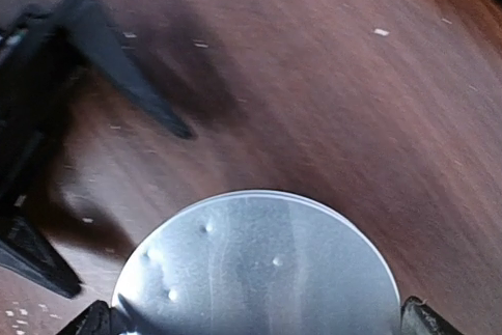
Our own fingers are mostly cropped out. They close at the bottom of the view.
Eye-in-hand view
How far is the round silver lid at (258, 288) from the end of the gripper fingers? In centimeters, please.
~1.6 centimeters
